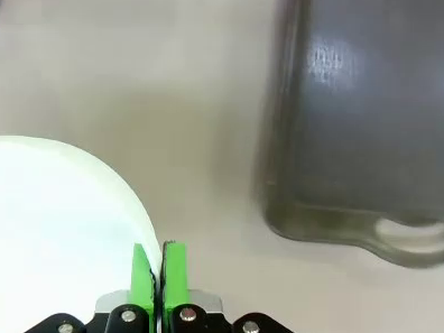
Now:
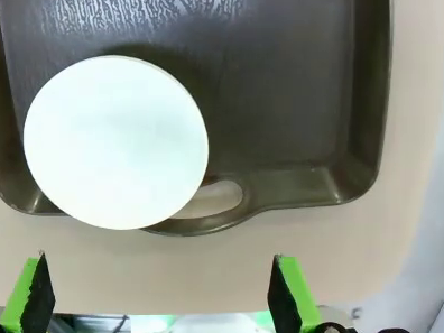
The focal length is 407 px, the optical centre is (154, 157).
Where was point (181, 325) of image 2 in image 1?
out of view
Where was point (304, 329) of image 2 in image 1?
on the gripper
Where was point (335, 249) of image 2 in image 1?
out of view
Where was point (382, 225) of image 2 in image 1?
out of view
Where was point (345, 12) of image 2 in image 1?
out of view
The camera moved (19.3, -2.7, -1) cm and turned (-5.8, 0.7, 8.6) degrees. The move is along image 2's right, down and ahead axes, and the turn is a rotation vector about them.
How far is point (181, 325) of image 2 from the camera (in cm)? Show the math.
Match in image 1: out of view, so can't triangulate
Estimated depth: about 53.5 cm
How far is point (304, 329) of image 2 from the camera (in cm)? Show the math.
Match in image 1: it moves with the camera, so can't triangulate
Estimated depth: about 9.4 cm
